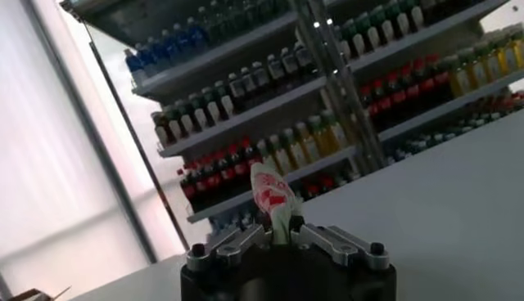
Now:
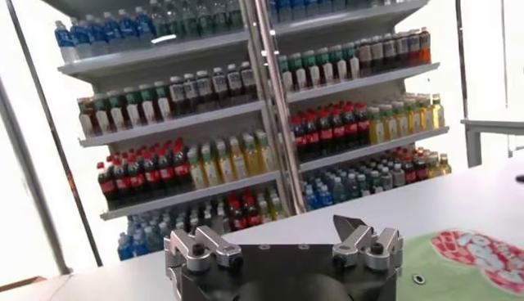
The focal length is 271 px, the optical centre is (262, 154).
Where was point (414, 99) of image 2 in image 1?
[501, 34]
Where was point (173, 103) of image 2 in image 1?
[235, 99]
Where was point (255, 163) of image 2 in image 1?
[327, 143]
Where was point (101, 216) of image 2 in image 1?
[188, 219]
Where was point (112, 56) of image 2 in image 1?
[174, 68]
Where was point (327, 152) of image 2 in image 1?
[403, 116]
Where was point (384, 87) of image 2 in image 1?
[456, 36]
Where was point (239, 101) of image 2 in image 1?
[299, 83]
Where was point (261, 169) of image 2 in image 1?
[334, 147]
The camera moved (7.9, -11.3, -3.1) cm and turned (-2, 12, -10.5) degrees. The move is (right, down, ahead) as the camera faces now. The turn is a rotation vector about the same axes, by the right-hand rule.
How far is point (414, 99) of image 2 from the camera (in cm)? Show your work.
In image 1: (501, 34)
Lens distortion: small
Corrected for the turn = (501, 34) rotated by (2, -12, 10.5) degrees = (432, 76)
Parallax in y = 76 − 99 = -23 px
Pixels from centre = 76 − 154 = -78 px
Depth = (focal length × move down − pixels from centre × move ahead) / parallax = (271 × (-11.3) − (-78) × (-3.1)) / (-23) = (-3062.3 − 241.8) / (-23) = -3304.1 / (-23) = 143.7 cm
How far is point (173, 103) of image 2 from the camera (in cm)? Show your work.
In image 1: (235, 99)
Lens distortion: small
Corrected for the turn = (235, 99) rotated by (2, -12, 10.5) degrees = (188, 77)
Parallax in y = 77 − 103 = -26 px
Pixels from centre = 77 − 154 = -77 px
Depth = (focal length × move down − pixels from centre × move ahead) / parallax = (271 × (-11.3) − (-77) × (-3.1)) / (-26) = (-3062.3 − 238.7) / (-26) = -3301 / (-26) = 127.0 cm
